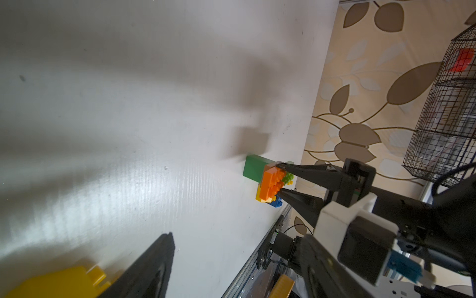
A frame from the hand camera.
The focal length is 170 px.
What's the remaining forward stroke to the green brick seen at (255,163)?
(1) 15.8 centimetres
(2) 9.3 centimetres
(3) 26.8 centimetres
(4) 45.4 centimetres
1
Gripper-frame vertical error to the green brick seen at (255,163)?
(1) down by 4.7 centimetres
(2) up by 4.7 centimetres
1
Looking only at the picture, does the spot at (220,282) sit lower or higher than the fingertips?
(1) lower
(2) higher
1
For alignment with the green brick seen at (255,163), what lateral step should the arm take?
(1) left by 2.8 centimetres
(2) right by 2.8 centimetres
2
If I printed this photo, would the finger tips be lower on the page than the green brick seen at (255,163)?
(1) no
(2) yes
2
